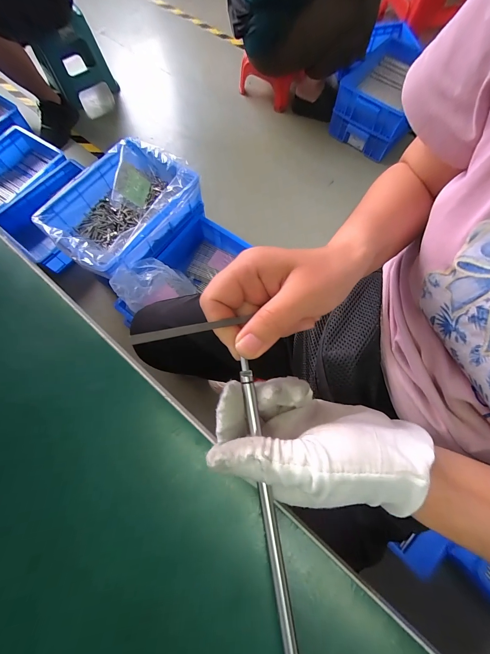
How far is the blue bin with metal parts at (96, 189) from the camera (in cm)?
79.0
